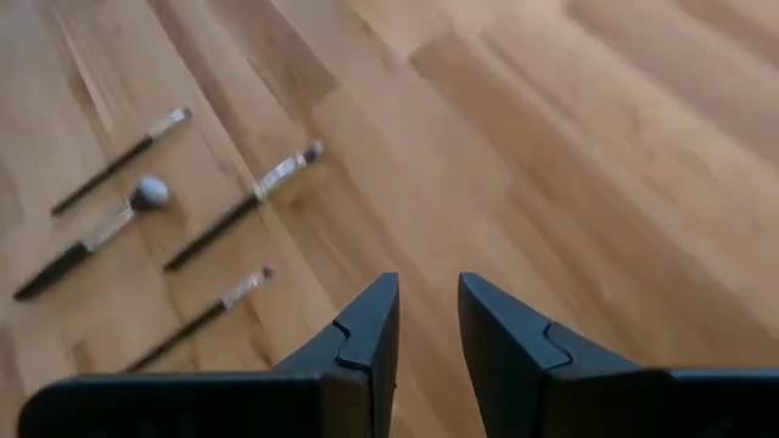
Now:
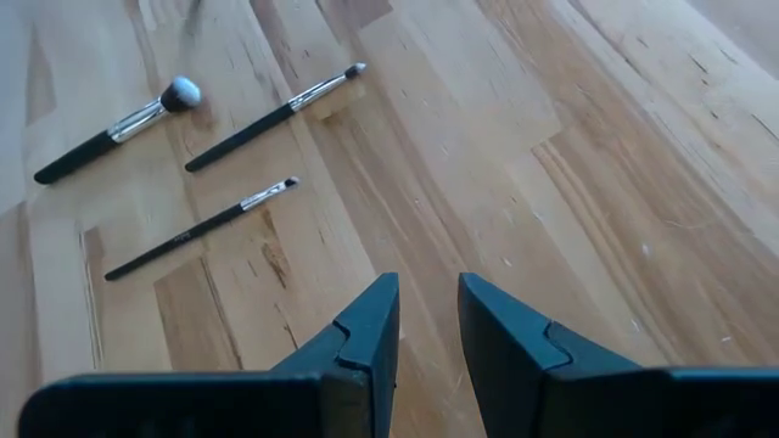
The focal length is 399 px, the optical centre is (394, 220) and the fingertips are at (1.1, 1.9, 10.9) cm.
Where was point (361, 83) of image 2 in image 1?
[321, 163]
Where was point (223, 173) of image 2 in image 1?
[201, 269]
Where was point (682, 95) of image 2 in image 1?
[618, 138]
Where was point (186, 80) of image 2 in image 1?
[152, 180]
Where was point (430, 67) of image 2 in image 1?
[383, 139]
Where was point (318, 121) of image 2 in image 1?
[286, 206]
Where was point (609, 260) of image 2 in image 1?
[576, 310]
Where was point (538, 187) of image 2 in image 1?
[501, 245]
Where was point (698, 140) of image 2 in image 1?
[639, 181]
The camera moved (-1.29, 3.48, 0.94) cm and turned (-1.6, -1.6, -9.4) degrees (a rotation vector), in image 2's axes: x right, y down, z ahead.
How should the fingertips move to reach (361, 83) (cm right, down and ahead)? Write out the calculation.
Match in image 1: (321, 163)
Lens distortion: small
Corrected for the turn = (321, 163) rotated by (1.6, 1.6, 9.4) degrees = (343, 142)
Shift in y = 142 - 83 = 59 px
Pixels from centre = 142 - 220 = -78 px
Depth = (focal length * move down - pixels from centre * move ahead) / shift = (399 * 3.48 - (-78) * 0.94) / 59 = (1388.52 - (-73.32)) / 59 = 1461.84 / 59 = 24.8 cm
Right of the camera = (x - centre x) * depth / focal length = (361 - 394) * 24.8 / 399 = -2.1 cm
Down from the camera = (y - centre y) * depth / focal length = (83 - 220) * 24.8 / 399 = -8.5 cm
From the fingertips = (right, down, depth) - fingertips = (-2.1, -8.5, 24.8) - (1.1, 1.9, 10.9) = (-3.2, -10.4, 13.9) cm
Would closing now pinch that exact spot? no
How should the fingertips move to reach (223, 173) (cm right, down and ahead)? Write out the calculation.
Match in image 1: (201, 269)
Lens distortion: small
Corrected for the turn = (201, 269) rotated by (1.6, 1.6, 9.4) degrees = (210, 226)
Shift in y = 226 - 173 = 53 px
Pixels from centre = 226 - 220 = 6 px
Depth = (focal length * move down - pixels from centre * move ahead) / shift = (399 * 3.48 - 6 * 0.94) / 53 = (1388.52 - 5.64) / 53 = 1382.88 / 53 = 26.1 cm
Right of the camera = (x - centre x) * depth / focal length = (223 - 394) * 26.1 / 399 = -11.2 cm
Down from the camera = (y - centre y) * depth / focal length = (173 - 220) * 26.1 / 399 = -3.1 cm
From the fingertips = (right, down, depth) - fingertips = (-11.2, -3.1, 26.1) - (1.1, 1.9, 10.9) = (-12.3, -5.0, 15.2) cm
Would closing now pinch that exact spot? no
